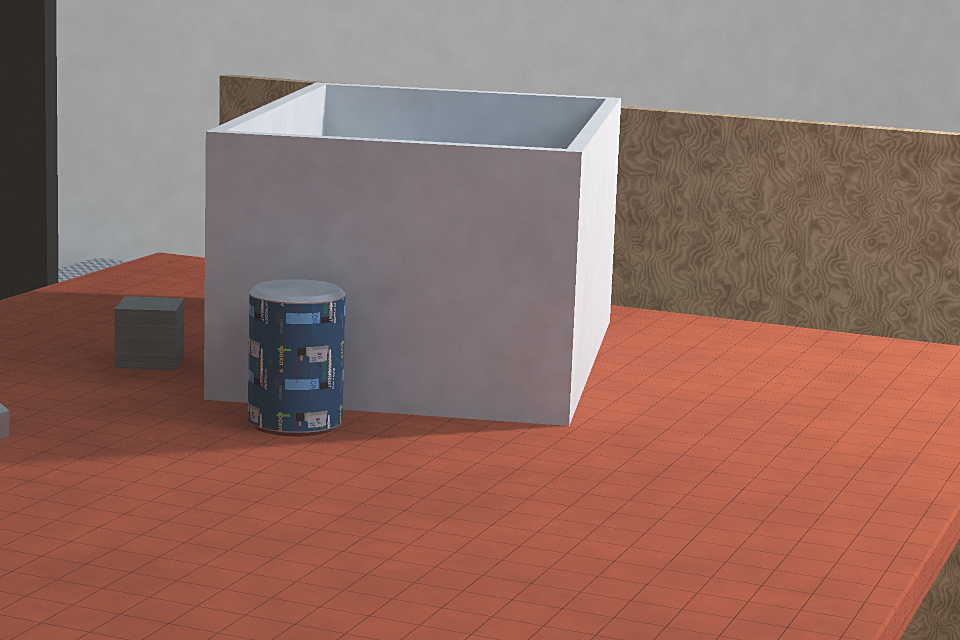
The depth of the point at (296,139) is 1.64 m.
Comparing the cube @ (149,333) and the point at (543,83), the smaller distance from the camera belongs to the cube @ (149,333).
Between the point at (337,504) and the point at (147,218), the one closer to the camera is the point at (337,504).
